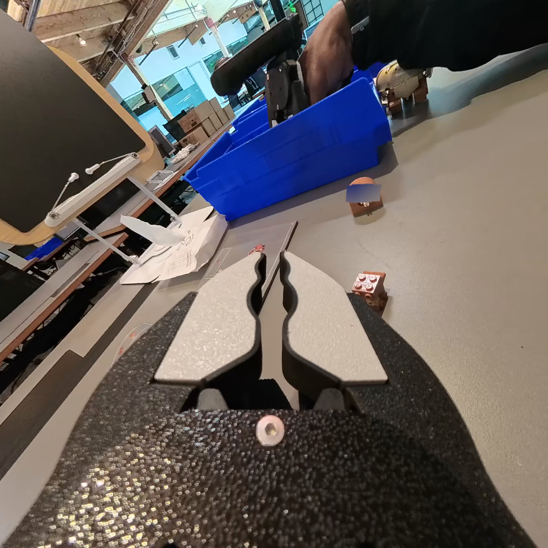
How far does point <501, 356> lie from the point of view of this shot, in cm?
approximately 12.3 cm

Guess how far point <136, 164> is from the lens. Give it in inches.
approximately 19.0 in

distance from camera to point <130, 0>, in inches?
approximately 188.4 in

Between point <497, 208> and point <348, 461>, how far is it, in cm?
approximately 22.8 cm

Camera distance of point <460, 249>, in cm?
approximately 17.4 cm

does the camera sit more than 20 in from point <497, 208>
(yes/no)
no

